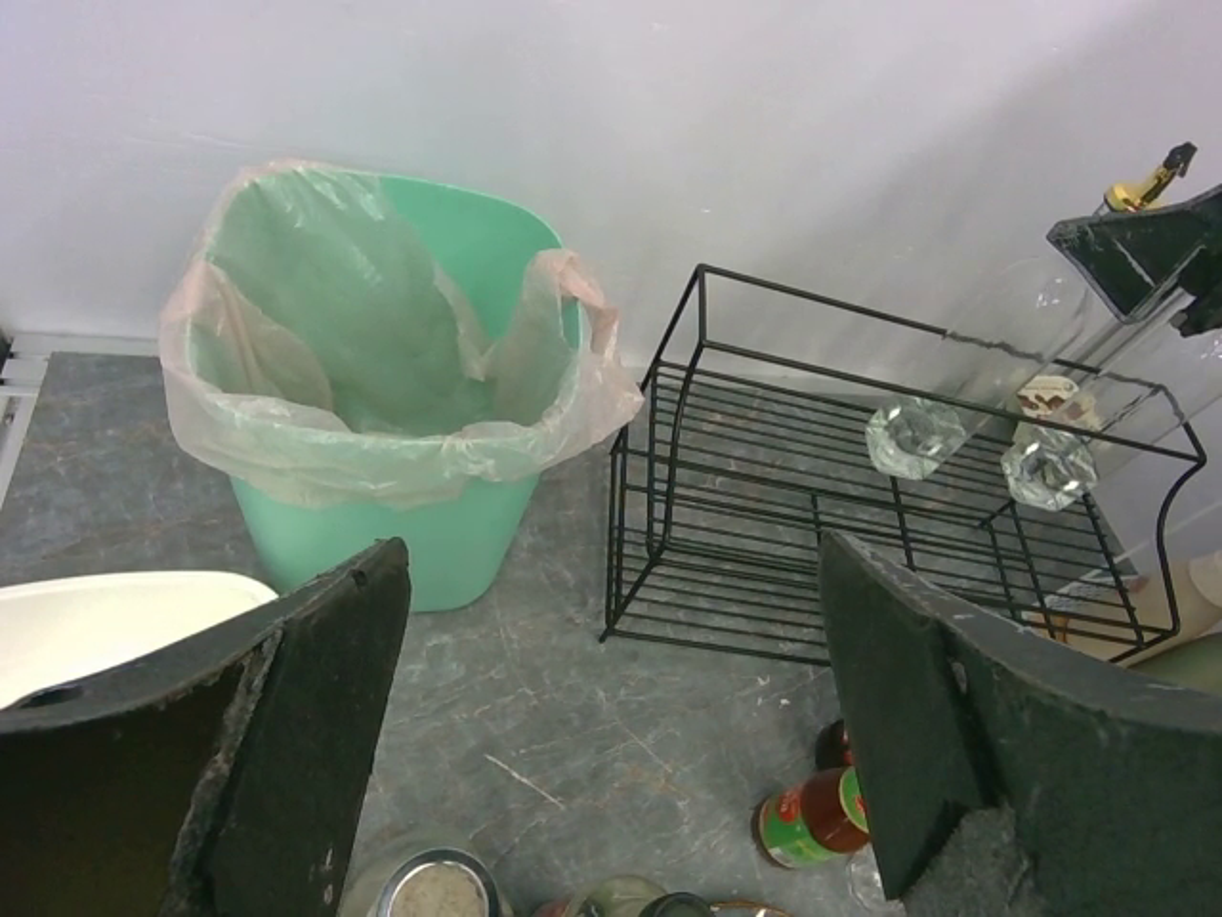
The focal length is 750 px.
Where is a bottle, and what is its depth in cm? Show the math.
Pixel: (812, 822)
Endpoints: (800, 787), (824, 859)
Size in pixels = √((824 − 800)² + (859 − 787)²) = 76 px
True size ≈ 5.0 cm
Depth = focal length × true size / size in pixels = 750 × 5.0 / 76 = 49.3 cm
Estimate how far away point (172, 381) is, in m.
0.362
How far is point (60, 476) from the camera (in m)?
0.581
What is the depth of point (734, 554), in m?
0.705
